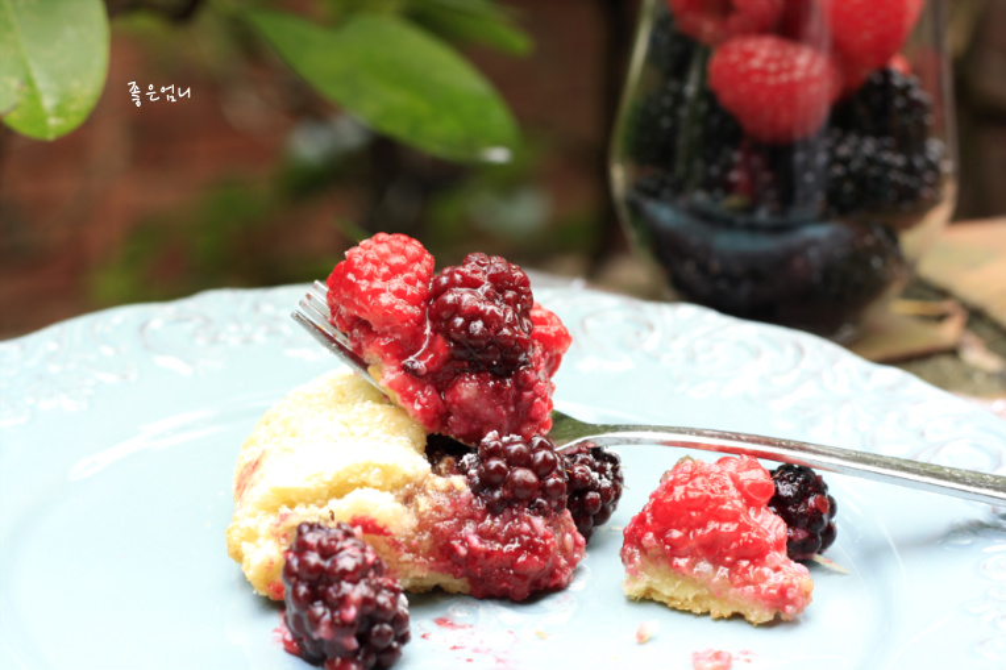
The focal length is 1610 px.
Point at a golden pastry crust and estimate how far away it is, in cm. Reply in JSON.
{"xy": [382, 499], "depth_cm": 31.7}
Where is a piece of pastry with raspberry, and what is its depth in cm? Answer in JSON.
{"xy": [715, 545], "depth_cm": 31.5}
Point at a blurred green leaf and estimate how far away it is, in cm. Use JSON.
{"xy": [397, 82], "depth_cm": 48.3}
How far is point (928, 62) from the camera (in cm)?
43.3
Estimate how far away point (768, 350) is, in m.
0.408
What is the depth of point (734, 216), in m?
0.420
